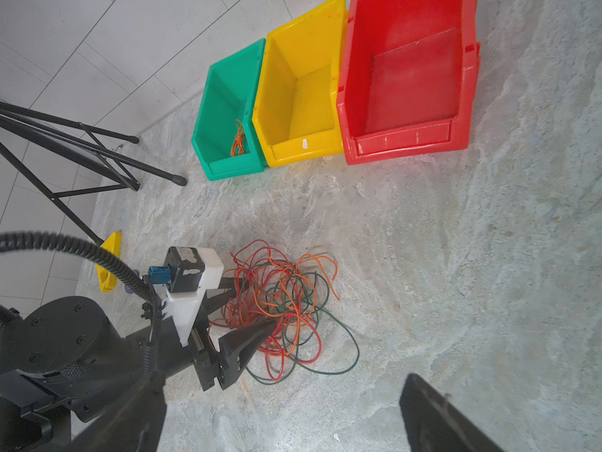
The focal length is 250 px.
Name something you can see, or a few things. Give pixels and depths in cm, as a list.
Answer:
- red bin (399, 144): 29.3 cm
- green bin (203, 129): 42.3 cm
- yellow bin (305, 150): 35.1 cm

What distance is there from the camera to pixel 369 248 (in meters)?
0.307

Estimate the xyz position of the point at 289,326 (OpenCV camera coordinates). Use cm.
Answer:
(-1.7, 12.2, 32.3)

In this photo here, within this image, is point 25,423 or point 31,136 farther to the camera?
point 31,136

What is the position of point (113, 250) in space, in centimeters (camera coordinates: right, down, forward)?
(-45.0, 5.5, 56.4)

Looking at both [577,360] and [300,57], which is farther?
[300,57]

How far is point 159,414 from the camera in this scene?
0.080m

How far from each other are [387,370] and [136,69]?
0.743 metres

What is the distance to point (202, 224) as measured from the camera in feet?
1.504

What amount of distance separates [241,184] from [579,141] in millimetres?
399

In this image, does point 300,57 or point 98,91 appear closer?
point 300,57

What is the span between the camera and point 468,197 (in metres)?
0.277

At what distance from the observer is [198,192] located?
0.491 meters

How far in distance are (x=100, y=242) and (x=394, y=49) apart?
0.736 meters

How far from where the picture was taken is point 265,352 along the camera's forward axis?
1.069 feet

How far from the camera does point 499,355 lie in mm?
230

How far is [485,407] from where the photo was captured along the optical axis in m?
0.223

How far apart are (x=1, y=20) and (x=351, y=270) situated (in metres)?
0.787
